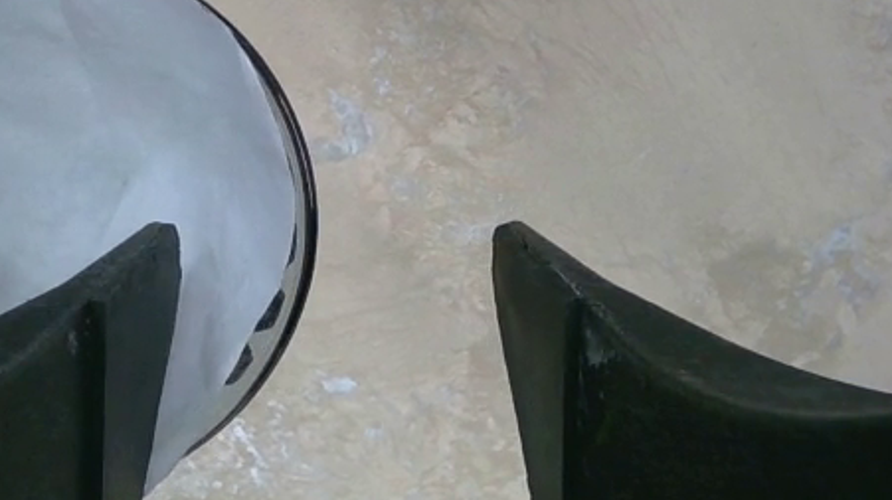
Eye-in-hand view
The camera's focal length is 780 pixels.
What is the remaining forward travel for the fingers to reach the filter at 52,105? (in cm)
Approximately 1.0 centimeters
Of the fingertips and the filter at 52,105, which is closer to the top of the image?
The filter at 52,105
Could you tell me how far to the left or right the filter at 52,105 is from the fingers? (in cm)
4.9 centimeters left
